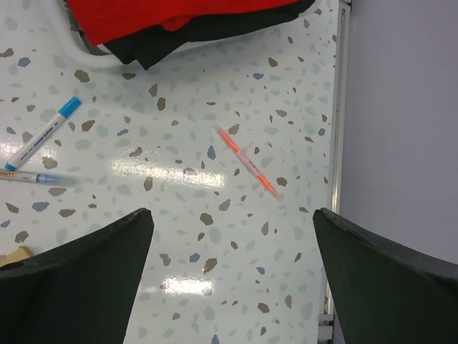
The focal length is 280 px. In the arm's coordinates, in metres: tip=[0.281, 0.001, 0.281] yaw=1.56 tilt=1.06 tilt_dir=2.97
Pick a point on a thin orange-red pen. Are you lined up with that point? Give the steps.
Thin orange-red pen: at (247, 162)
Where the gripper would land, going straight down: (182, 217)
Error right in the image ≈ 0.096 m
Error up in the image ≈ 0.084 m
Image right, in the arm's axes = (cos(yaw), sin(yaw)) = (cos(1.56), sin(1.56)) = (0.011, 1.000)
Image up, in the arm's axes = (-sin(yaw), cos(yaw)) = (-1.000, 0.011)
Move = error right * image right + error up * image up = 0.096 * (0.011, 1.000) + 0.084 * (-1.000, 0.011) = (-0.083, 0.097) m
Goal = tip + move = (0.281, 0.001) + (-0.083, 0.097) = (0.198, 0.098) m
Distance to move = sqrt((-0.083)^2 + 0.097^2) = 0.128 m
Lined up (within 0.02 m)? 0.128 >= 0.02, so no
